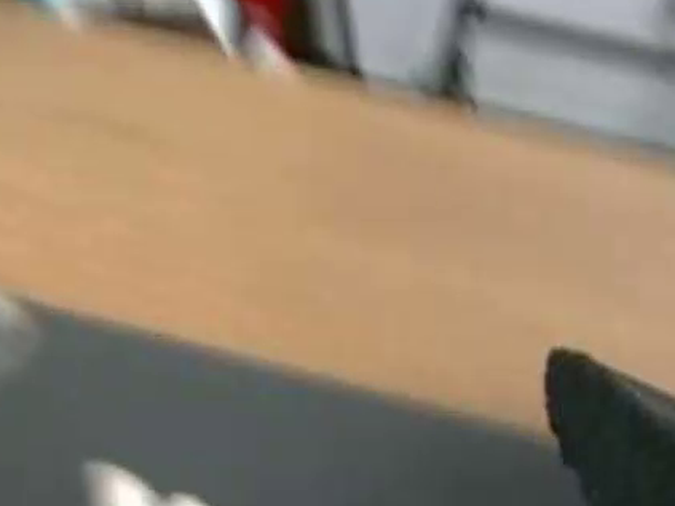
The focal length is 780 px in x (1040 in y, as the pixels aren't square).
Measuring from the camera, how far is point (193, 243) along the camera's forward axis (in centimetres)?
31.0

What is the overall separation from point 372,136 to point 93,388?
8.76 inches

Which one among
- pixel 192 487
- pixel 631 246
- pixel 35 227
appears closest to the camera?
pixel 192 487

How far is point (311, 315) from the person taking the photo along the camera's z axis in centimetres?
29.3

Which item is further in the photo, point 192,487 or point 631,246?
point 631,246

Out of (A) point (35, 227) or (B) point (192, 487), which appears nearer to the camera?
(B) point (192, 487)

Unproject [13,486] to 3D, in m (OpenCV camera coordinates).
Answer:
(-0.088, 0.047, 0.198)

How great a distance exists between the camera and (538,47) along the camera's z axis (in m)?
2.74

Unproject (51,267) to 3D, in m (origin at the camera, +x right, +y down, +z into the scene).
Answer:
(-0.105, 0.003, 0.274)

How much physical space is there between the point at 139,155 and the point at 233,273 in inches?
3.12

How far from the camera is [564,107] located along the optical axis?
280.4cm

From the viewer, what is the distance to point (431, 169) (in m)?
0.41

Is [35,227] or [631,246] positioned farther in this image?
[631,246]

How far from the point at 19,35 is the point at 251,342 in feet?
0.77

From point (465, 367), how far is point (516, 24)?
8.309 feet

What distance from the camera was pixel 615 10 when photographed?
8.936 feet

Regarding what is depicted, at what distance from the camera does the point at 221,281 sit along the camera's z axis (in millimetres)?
294

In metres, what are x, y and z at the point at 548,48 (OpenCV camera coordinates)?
(0.650, -0.482, 2.746)

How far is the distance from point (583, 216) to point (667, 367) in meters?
0.09

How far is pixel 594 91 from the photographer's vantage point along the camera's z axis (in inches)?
110.02

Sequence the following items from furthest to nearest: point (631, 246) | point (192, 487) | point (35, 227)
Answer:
point (631, 246) → point (35, 227) → point (192, 487)

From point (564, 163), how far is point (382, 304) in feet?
0.58

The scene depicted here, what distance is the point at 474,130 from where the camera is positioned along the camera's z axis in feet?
1.49
